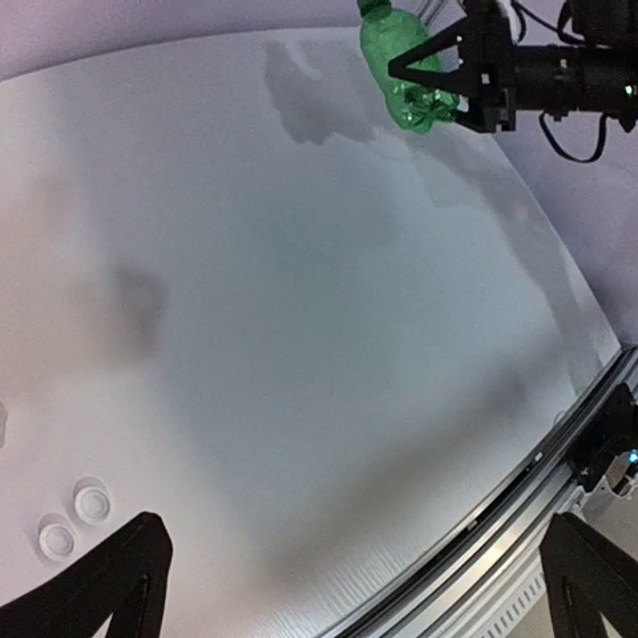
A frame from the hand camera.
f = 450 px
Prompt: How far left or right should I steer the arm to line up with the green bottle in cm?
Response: 3 cm to the right

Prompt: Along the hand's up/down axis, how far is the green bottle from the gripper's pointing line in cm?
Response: 16 cm up

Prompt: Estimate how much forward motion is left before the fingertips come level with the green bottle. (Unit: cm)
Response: about 35 cm

